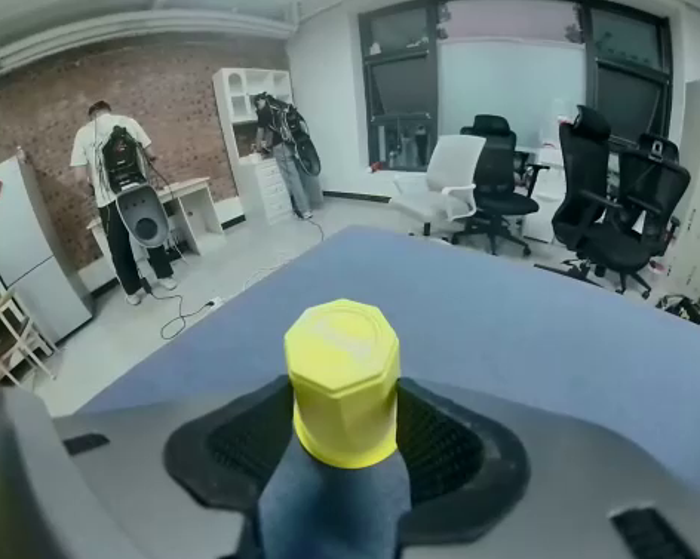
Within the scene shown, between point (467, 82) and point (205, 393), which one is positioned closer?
point (205, 393)

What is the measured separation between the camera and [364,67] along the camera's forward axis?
2322 mm

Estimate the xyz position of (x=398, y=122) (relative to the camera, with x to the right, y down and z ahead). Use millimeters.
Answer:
(654, -2098, 2580)

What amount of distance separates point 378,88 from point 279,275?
11.119 feet

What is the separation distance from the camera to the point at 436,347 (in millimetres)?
176

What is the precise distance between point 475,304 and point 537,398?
0.105 metres

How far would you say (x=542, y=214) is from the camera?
5.355ft

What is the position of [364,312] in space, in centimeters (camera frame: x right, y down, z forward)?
(0.7, 1.5, 10.4)

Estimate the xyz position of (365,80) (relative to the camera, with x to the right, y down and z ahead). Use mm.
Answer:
(227, -2725, 2442)

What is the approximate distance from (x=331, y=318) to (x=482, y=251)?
1961 millimetres

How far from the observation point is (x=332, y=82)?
2434mm

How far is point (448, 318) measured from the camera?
0.201 meters

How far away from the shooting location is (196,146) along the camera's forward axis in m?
2.065

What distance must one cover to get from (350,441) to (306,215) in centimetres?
279.8

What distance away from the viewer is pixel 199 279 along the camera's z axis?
172.9cm

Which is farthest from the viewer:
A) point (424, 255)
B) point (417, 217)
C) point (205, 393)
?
point (417, 217)

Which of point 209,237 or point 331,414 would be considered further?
point 209,237

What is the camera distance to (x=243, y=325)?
21.4 centimetres

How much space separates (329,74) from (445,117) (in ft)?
5.495

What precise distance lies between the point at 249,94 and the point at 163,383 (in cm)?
333.6

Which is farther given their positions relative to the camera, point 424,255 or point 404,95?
point 404,95

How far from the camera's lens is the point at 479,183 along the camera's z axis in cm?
171.1

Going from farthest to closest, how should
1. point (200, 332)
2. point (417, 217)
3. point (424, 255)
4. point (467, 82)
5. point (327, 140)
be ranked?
point (327, 140) > point (467, 82) > point (417, 217) > point (424, 255) > point (200, 332)
